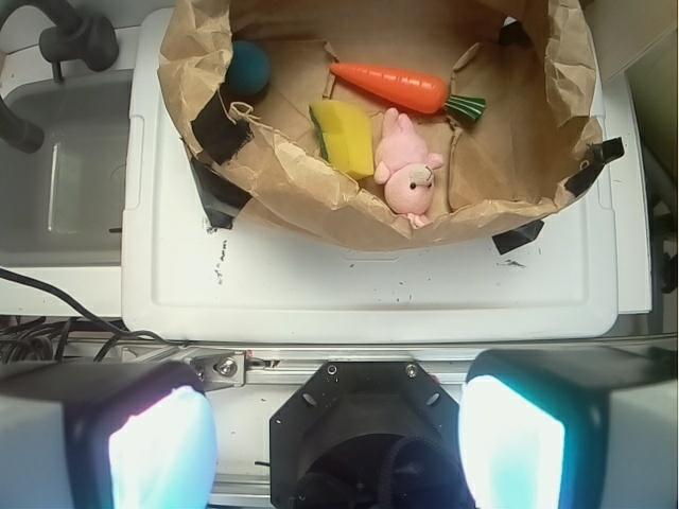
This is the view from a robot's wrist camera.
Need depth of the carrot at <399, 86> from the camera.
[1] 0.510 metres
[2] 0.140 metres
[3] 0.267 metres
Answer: 3
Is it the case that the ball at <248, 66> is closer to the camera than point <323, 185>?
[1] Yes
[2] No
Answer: 2
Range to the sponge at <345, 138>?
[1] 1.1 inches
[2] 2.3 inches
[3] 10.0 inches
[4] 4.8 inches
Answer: 3
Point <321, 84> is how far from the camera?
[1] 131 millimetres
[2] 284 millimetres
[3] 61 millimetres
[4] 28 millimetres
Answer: 2
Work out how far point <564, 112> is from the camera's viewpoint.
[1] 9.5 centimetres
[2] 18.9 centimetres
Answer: 2
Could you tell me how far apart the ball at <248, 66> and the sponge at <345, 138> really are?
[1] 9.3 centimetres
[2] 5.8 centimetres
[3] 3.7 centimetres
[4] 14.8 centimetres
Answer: 1
